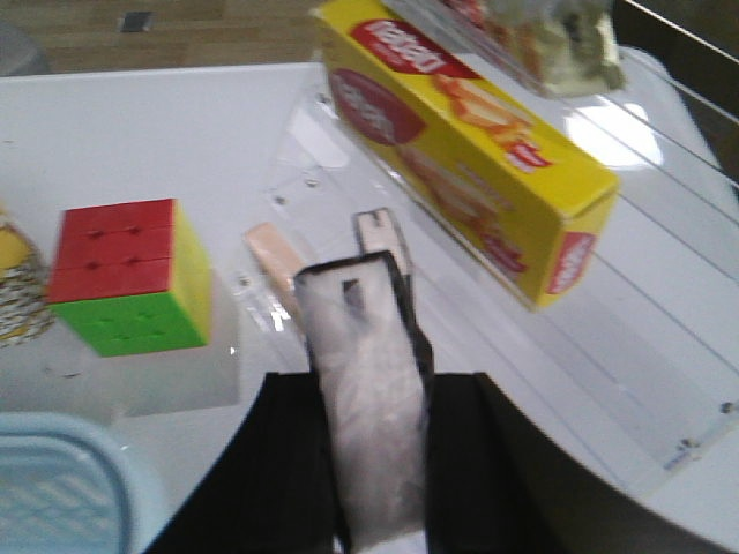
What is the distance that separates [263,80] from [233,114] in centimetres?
6.5

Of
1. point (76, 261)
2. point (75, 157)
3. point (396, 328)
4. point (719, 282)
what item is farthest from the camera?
point (75, 157)

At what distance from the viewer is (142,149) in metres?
0.610

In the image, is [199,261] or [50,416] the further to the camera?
[199,261]

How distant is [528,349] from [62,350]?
38.6cm

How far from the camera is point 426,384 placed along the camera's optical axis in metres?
0.104

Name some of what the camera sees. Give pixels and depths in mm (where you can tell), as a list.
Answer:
- tissue [360,334]: 107 mm
- yellow nabati box [461,149]: 286 mm
- clear acrylic stand [625,382]
- colour cube [128,277]: 411 mm

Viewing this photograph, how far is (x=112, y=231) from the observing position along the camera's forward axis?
43.4 cm

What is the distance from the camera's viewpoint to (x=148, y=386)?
1.510 feet

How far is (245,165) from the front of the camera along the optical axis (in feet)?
1.945

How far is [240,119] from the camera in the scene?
632 millimetres

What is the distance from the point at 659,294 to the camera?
1.619ft

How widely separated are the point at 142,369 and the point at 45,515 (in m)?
0.154

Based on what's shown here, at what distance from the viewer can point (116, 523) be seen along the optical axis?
0.232 m

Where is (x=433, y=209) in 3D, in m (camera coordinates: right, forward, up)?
(0.042, 0.350, 0.033)

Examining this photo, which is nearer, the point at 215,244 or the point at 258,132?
the point at 215,244

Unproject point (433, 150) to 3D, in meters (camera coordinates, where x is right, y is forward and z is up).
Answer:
(0.037, 0.309, 0.062)

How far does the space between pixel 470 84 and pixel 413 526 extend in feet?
0.811
